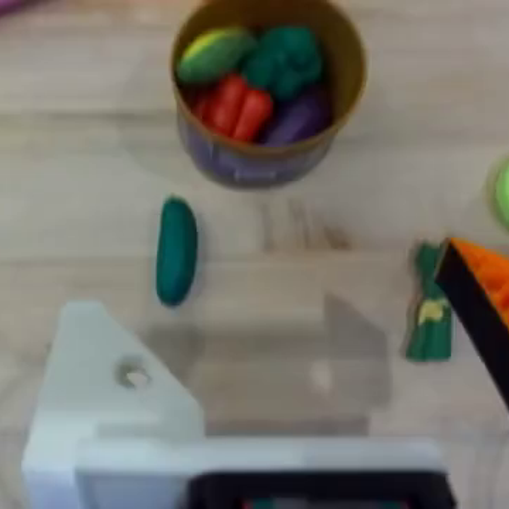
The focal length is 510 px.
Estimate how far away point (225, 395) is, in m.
0.405
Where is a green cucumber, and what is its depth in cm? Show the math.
Position in the image: (176, 250)
Edge pixels: (174, 306), (181, 199)
Size in pixels = sqrt((181 - 174)^2 + (306 - 199)^2) = 107 px
Real size ≈ 8.8 cm
Distance = focal length * real size / size in pixels = 510 * 8.8 / 107 = 41.9 cm
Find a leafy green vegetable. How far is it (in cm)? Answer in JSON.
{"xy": [427, 318], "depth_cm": 40.1}
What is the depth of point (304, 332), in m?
0.418
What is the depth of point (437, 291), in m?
0.402
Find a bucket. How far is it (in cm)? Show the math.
Position in the image: (272, 78)
Edge pixels: (174, 94), (361, 94)
Size in pixels = 361 - 174 = 187 px
Real size ≈ 13.9 cm
Distance = focal length * real size / size in pixels = 510 * 13.9 / 187 = 37.9 cm
